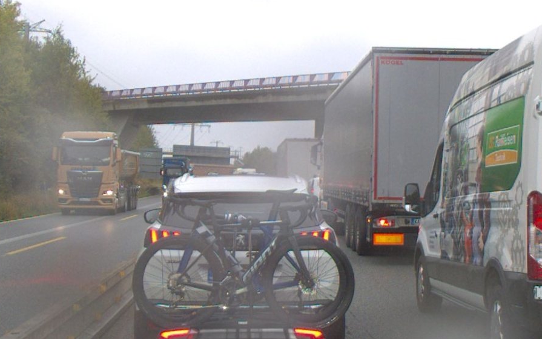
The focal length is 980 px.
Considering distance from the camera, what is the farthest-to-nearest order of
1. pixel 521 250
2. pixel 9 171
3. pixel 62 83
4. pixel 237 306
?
pixel 62 83 → pixel 9 171 → pixel 521 250 → pixel 237 306

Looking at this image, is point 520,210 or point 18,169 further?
point 18,169

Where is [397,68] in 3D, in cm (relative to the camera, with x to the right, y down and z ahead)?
(239, -182, 1847)

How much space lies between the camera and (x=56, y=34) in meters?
68.3

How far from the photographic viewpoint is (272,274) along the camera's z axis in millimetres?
7246

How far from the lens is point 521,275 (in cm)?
719

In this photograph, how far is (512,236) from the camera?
7.92 m

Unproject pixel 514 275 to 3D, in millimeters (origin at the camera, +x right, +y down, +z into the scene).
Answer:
(1816, 754, 7242)

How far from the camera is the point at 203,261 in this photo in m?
7.54

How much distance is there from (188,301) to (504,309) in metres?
2.62

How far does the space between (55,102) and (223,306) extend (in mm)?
63026

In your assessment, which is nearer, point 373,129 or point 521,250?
point 521,250

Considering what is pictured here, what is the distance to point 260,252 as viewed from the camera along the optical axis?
7.42 meters

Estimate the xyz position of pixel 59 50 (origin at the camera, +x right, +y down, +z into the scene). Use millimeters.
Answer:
(-14672, -7897, 68388)

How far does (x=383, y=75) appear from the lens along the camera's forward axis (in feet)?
59.9

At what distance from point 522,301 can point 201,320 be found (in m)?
2.49

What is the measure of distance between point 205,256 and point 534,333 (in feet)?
8.33

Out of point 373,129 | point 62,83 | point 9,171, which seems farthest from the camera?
point 62,83

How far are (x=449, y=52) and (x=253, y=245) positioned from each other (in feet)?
38.7

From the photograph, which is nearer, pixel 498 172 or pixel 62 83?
pixel 498 172

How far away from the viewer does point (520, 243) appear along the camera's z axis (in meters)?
7.56

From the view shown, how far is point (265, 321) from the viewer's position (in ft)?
23.3

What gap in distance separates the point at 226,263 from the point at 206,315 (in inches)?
16.8
